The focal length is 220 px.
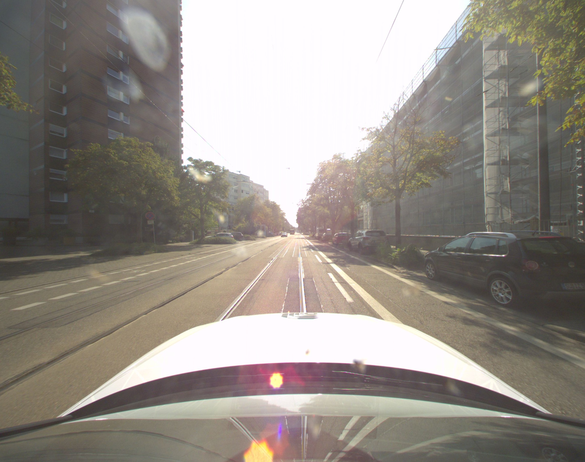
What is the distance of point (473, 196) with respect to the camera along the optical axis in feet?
67.2

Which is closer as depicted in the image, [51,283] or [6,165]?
[51,283]

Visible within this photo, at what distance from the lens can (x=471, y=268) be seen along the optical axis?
547cm

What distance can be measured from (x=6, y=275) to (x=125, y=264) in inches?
143

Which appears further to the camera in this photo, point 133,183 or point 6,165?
point 6,165

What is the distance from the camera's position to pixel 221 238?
28.7 metres

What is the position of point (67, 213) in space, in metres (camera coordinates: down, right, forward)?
(-2.07, -29.34, 27.98)

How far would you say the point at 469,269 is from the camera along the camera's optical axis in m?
5.49

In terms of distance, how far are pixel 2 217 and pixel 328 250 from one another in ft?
151

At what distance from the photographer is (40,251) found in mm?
18224

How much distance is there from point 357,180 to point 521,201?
10.1m

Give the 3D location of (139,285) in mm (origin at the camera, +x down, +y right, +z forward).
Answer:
(1595, -4511, 6290)

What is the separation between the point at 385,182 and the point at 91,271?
45.2ft

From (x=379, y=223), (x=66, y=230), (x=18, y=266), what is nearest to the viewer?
(x=18, y=266)

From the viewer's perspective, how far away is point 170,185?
17083 mm

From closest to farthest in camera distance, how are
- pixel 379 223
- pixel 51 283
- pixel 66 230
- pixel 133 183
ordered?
1. pixel 51 283
2. pixel 133 183
3. pixel 66 230
4. pixel 379 223

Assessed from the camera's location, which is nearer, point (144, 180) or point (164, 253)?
point (144, 180)

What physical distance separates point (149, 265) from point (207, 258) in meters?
2.96

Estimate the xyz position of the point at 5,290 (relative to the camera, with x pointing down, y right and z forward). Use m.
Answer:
(1.72, -8.38, 6.30)

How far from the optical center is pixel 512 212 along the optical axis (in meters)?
13.7

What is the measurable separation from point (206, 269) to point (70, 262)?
8.72 meters

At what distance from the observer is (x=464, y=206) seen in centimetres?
2166

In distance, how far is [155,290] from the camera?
5.80 metres
